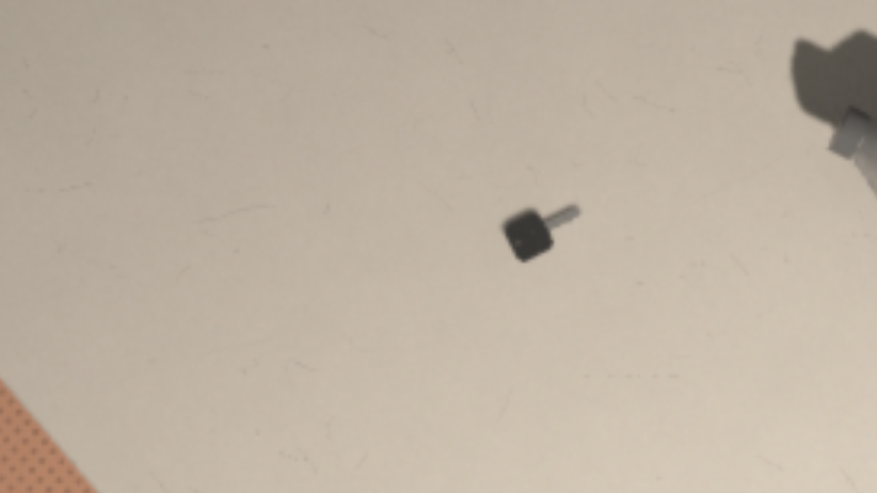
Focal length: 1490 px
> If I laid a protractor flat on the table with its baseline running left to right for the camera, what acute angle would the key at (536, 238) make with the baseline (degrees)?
around 27°
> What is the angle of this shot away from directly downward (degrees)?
around 9°
